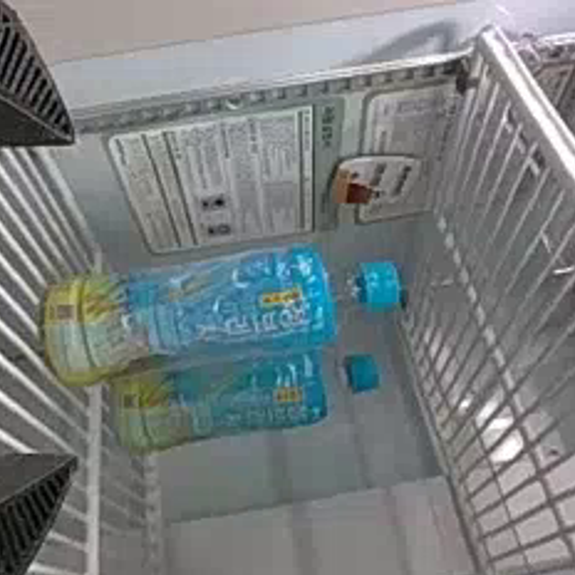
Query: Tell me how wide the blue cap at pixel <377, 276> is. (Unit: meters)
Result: Maybe 0.024 m.
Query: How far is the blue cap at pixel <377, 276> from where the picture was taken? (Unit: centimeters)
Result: Roughly 32.5 cm.
